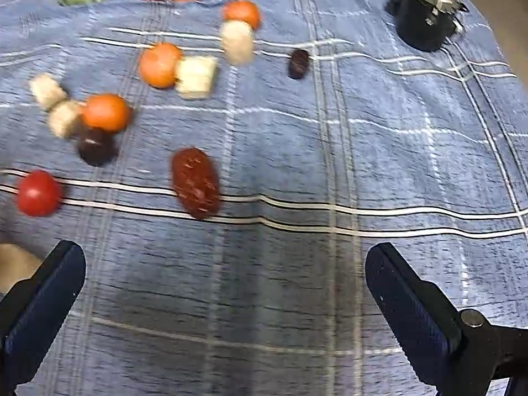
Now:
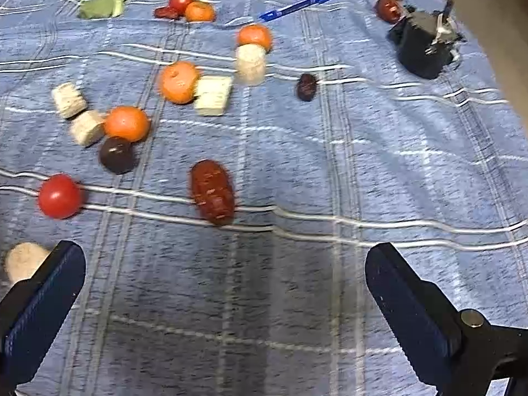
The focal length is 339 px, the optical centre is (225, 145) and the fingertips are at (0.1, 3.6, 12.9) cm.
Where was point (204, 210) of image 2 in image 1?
[186, 202]
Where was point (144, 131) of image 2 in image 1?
[124, 119]
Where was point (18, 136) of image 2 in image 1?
out of view
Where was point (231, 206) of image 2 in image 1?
[216, 196]
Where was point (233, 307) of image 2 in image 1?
[219, 307]
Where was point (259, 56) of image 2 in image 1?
[245, 33]
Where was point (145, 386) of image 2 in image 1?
[129, 391]
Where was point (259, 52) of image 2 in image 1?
[245, 29]
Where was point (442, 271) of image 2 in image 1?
[448, 263]
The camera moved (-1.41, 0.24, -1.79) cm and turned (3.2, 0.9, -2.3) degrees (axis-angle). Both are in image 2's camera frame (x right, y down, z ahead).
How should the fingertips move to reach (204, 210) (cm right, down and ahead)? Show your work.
Same point in image 1: (186, 202)
Lens distortion: small
Corrected for the turn = (186, 202) rotated by (-3.2, -0.9, 2.3) degrees = (177, 220)
Shift in x = 177 - 204 = -27 px
Pixels from centre = 177 - 225 = -48 px
Depth = (focal length * move right - pixels from centre * move ahead) / shift = (339 * (-1.41) - (-48) * (-1.79)) / (-27) = (-477.99 - 85.92) / (-27) = -563.91 / (-27) = 20.9 cm
Right of the camera = (x - centre x) * depth / focal length = (204 - 225) * 20.9 / 339 = -1.3 cm
Down from the camera = (y - centre y) * depth / focal length = (210 - 145) * 20.9 / 339 = 4.0 cm
From the fingertips = (right, down, depth) - fingertips = (-1.3, 4.0, 20.9) - (0.1, 3.6, 12.9) = (-1.4, 0.4, 8.0) cm
Between the fingers? no
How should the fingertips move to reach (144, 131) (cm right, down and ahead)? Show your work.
Same point in image 1: (124, 119)
Lens distortion: too large to triangulate
Estimated depth: about 24.5 cm
Right of the camera = (x - centre x) * depth / focal length = (144 - 225) * 24.5 / 339 = -5.9 cm
Down from the camera = (y - centre y) * depth / focal length = (131 - 145) * 24.5 / 339 = -1.0 cm
From the fingertips = (right, down, depth) - fingertips = (-5.9, -1.0, 24.5) - (0.1, 3.6, 12.9) = (-6.0, -4.6, 11.6) cm
Between the fingers? no
